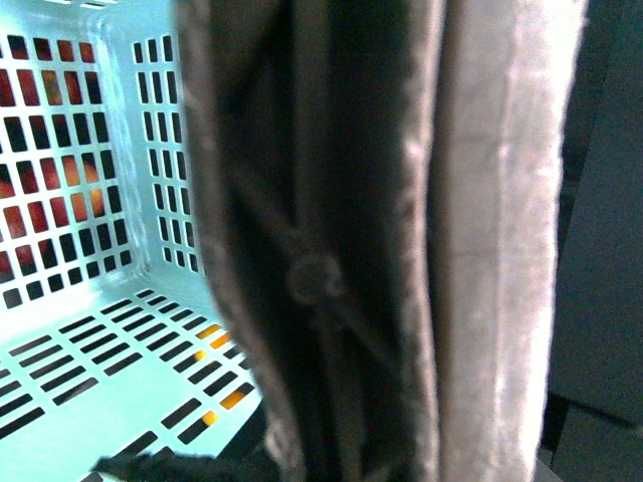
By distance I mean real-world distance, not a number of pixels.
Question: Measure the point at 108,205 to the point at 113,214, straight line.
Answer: 0.8 cm

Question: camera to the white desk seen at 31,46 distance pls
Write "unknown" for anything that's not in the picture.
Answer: unknown

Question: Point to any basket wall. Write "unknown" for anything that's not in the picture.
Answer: 151,150

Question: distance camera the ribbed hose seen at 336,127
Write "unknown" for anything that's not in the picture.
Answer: unknown

